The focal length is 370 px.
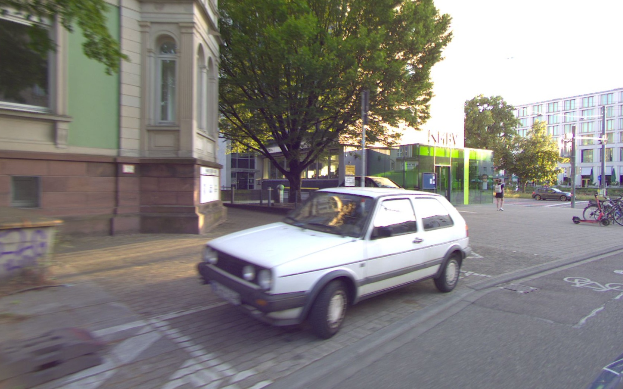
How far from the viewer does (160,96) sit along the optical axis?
951 centimetres

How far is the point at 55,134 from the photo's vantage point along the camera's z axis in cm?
799

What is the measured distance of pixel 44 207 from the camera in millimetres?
7859

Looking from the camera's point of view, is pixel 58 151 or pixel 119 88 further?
pixel 119 88

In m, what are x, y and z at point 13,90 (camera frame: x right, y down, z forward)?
(-10.34, -3.48, 12.95)

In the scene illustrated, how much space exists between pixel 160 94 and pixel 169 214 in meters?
4.28

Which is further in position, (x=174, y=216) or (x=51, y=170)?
(x=174, y=216)

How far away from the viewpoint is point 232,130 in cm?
1989

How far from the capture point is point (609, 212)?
47.8 feet

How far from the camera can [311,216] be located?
15.3ft

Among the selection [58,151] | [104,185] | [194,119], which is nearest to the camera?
[58,151]

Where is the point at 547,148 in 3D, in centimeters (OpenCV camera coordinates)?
(3388, -635, 5243)

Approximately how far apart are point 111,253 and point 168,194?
267 centimetres

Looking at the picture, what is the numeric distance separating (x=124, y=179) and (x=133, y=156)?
0.55m

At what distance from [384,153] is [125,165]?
19.7 meters

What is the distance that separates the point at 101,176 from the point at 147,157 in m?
1.06

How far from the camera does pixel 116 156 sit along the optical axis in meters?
8.76

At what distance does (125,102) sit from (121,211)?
2.50m

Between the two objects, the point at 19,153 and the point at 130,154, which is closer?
the point at 19,153

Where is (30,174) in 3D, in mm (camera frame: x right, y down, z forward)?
(-5743, -401, 7670)

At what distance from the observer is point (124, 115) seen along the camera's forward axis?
8.95 m

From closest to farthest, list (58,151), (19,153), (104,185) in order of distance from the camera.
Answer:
(19,153)
(58,151)
(104,185)

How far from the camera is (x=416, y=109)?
16.2 m
